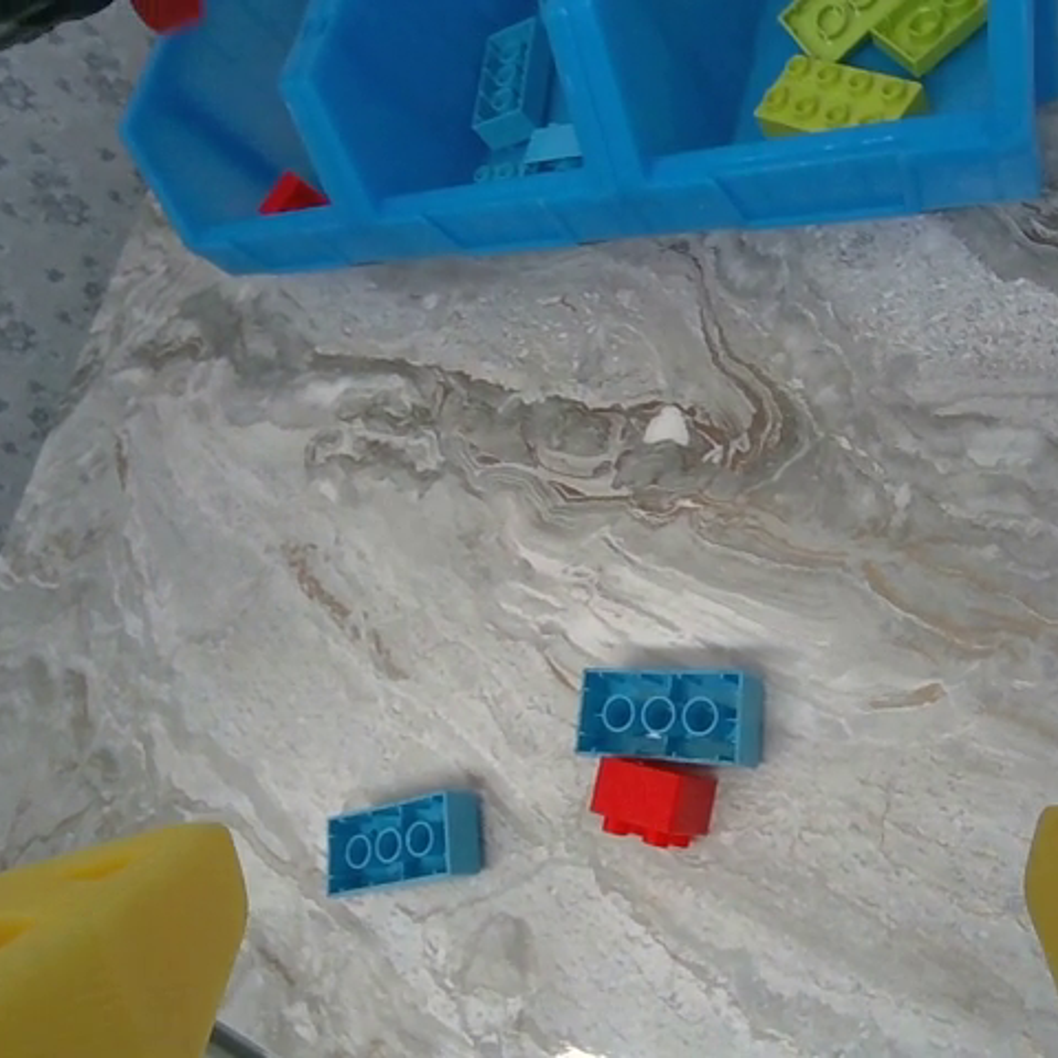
Query: For a two-finger grasp, how wide is the small red lego?
Result: roughly 26 mm
Query: Camera distance of the small red lego?
Result: roughly 283 mm
Query: Need the small red lego's length.
Result: roughly 43 mm
